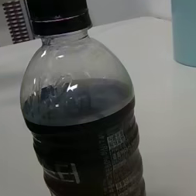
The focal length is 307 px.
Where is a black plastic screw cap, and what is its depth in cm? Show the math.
Position in the image: (58, 8)
Endpoints: (30, 15), (86, 4)
Span in the image = sqrt((86 - 30)^2 + (15 - 4)^2) = 57 px
Actual span: about 3.0 cm
Depth = focal length * actual span / span in the image = 307 * 3.0 / 57 = 16.2 cm
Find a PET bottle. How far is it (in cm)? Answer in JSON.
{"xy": [85, 134], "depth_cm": 16.4}
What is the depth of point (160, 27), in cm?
87.7
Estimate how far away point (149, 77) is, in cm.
54.1
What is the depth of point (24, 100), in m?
0.169
